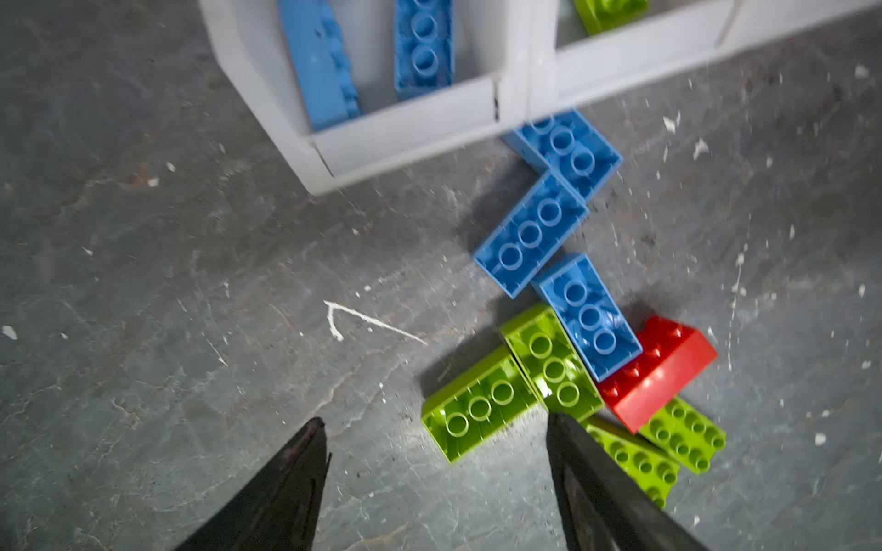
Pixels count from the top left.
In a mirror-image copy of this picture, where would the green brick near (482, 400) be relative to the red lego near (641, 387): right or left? Right.
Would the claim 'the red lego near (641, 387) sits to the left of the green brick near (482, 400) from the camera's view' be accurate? No.
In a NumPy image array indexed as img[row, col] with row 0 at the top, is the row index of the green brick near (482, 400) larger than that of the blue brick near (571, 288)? Yes.
